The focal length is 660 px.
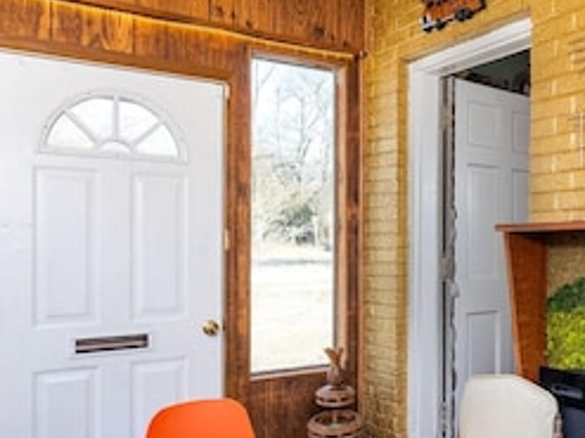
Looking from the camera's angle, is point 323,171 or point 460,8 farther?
point 323,171

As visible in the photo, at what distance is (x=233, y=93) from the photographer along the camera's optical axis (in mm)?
3392

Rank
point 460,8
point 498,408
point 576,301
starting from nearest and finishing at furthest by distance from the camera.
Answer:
point 498,408, point 576,301, point 460,8

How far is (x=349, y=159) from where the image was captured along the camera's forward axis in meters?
3.65

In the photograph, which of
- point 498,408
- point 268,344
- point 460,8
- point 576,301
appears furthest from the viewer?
point 268,344

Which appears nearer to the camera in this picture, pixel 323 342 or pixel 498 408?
pixel 498 408

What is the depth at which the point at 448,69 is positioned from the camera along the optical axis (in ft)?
10.6

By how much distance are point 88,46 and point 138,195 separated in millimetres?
666

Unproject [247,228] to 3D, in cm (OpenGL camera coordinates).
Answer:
(-19, -5, -340)

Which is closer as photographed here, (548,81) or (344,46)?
(548,81)

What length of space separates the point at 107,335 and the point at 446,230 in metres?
1.67

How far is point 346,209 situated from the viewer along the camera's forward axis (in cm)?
364

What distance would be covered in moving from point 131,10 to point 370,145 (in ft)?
4.26

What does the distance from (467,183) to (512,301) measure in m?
1.14

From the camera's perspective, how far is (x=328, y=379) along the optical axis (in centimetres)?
346

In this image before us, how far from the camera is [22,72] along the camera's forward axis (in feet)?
9.97

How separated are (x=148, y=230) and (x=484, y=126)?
1783 millimetres

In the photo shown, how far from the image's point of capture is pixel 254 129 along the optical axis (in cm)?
347

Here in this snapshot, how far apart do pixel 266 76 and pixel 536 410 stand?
93.8 inches

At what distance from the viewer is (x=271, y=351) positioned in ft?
11.3

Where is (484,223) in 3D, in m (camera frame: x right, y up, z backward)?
(1.06, -0.03, -3.47)

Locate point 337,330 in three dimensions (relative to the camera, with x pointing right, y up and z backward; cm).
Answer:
(27, -61, -360)

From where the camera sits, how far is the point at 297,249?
3530 mm
